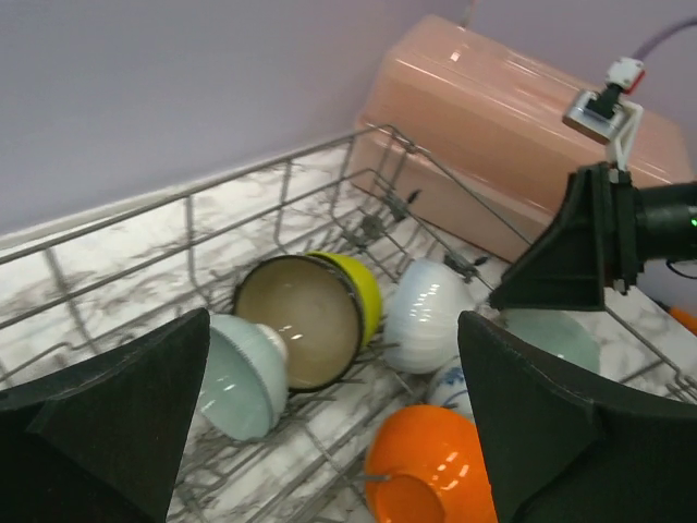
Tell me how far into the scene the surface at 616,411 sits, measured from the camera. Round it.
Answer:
6 centimeters
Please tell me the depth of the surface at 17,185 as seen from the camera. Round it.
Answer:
45 centimeters
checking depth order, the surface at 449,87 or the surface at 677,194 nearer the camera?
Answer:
the surface at 677,194
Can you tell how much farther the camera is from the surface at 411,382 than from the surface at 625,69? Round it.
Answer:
18 centimeters
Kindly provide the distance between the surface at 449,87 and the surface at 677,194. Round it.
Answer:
29 centimeters
